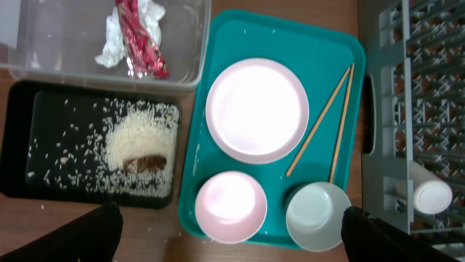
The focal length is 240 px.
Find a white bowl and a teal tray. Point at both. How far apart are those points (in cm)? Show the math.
White bowl: pixel (257, 101), depth ≈ 43.5 cm
Teal tray: pixel (317, 50), depth ≈ 45.1 cm
Difference across the image ≈ 15.3 cm
Depth difference = 45.1 - 43.5 = 1.6 cm
Straight-line distance = √(difference across the image² + depth difference²) = √(15.3² + 1.6²) = 15.4 cm
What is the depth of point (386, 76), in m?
0.409
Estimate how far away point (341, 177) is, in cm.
45.2
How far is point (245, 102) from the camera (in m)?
0.433
